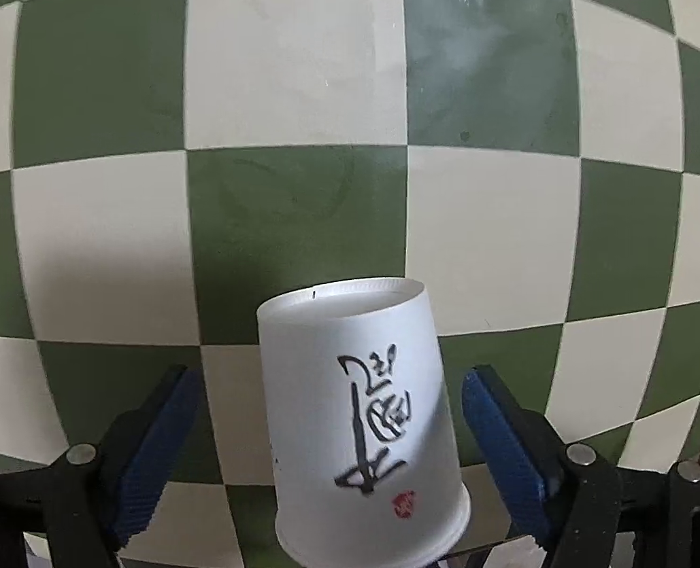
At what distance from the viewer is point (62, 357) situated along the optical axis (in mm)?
160

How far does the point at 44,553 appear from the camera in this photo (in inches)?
7.81

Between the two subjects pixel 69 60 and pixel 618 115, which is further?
pixel 618 115

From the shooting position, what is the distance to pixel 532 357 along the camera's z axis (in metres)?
0.191

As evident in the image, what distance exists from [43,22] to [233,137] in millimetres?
110

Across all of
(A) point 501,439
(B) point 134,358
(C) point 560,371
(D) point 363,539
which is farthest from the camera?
(C) point 560,371

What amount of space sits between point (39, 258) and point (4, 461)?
5.76 inches

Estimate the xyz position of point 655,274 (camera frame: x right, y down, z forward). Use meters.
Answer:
(0.174, -0.002, 0.191)

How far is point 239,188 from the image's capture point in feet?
0.499

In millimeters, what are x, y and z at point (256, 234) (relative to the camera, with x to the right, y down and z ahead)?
(-36, -19, 158)

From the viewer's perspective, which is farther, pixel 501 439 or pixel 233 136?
pixel 233 136

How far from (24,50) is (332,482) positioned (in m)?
0.212

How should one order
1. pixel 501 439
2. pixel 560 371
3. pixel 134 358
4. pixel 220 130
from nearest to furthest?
pixel 501 439 → pixel 220 130 → pixel 134 358 → pixel 560 371

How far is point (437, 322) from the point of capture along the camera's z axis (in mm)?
178

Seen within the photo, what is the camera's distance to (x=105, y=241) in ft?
0.492

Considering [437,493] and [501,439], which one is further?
[437,493]

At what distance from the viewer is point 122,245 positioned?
151mm

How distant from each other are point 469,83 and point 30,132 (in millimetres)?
188

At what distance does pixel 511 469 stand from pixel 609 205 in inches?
5.87

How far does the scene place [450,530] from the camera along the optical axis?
122mm

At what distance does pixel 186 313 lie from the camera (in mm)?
163

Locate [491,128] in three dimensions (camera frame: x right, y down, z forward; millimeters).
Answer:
(60, -64, 158)

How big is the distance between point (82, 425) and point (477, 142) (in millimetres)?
229
